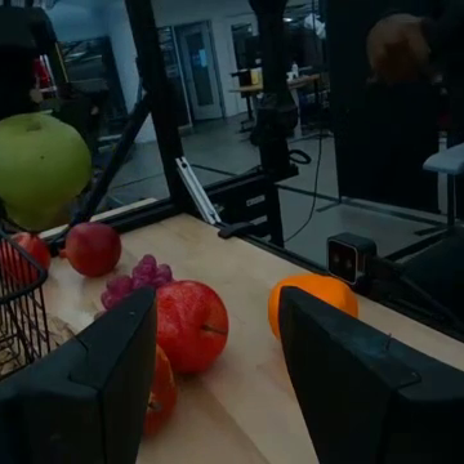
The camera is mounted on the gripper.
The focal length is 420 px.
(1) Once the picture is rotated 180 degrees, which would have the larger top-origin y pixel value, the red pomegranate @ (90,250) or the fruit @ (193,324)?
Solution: the red pomegranate
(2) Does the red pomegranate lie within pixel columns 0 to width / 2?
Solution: yes
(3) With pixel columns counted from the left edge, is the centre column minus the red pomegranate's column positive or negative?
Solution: positive
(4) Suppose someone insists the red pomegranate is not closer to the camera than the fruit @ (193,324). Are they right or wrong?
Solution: right
